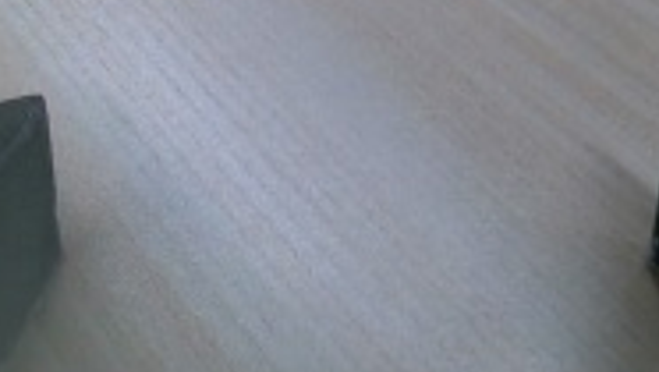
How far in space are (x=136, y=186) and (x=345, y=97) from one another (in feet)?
0.11

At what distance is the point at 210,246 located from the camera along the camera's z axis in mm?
105

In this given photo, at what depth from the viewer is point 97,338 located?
10.0cm

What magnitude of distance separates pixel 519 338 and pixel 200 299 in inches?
1.61

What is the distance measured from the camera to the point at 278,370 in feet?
0.33

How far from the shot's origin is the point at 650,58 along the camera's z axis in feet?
0.39

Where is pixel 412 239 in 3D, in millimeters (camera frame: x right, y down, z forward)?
(11, 7, 106)

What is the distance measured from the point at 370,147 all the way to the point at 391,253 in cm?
1.6

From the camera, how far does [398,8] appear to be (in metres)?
0.12

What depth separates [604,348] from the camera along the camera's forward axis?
102 mm

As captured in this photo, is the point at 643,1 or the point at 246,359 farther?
the point at 643,1

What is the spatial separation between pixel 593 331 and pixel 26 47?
0.296 feet

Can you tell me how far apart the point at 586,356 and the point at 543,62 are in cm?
4.3

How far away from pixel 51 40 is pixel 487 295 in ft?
0.24

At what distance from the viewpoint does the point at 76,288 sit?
102mm

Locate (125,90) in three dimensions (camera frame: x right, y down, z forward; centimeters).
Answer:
(-3.0, -1.4, 11.3)

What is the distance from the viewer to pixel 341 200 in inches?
4.24

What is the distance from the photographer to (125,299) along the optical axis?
101 mm

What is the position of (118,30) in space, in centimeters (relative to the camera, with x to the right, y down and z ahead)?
(-3.3, -2.4, 11.7)

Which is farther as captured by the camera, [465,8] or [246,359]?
[465,8]
